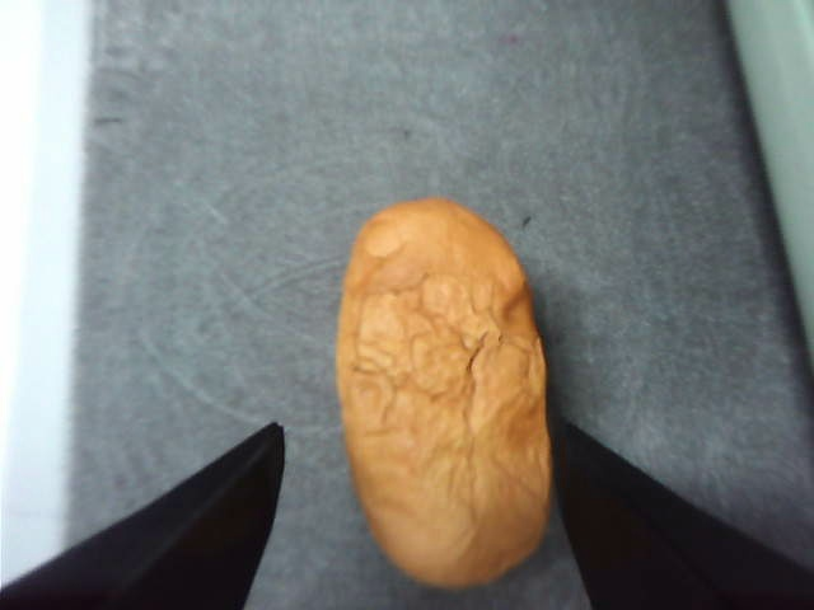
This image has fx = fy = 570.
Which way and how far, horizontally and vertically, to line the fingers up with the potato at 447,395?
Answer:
Right: 0.5 centimeters, then up: 1.0 centimeters
